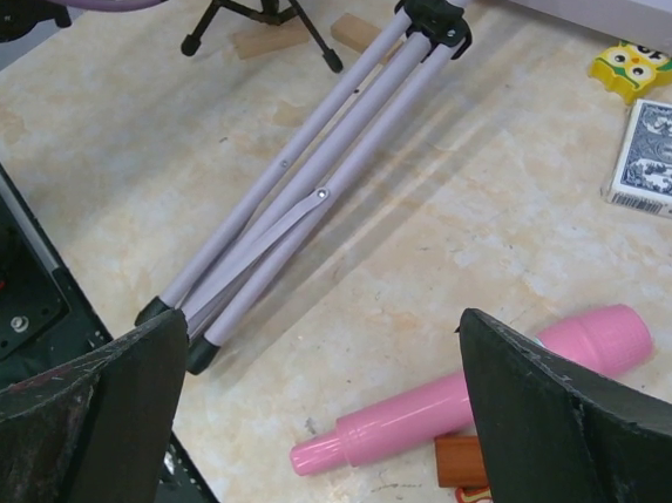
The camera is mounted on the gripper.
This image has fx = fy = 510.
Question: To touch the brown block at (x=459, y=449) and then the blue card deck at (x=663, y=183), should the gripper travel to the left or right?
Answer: right

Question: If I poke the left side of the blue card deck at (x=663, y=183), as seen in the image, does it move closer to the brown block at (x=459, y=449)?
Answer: no

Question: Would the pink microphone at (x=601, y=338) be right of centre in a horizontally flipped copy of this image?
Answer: no

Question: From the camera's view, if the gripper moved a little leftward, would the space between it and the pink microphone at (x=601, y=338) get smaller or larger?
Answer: larger

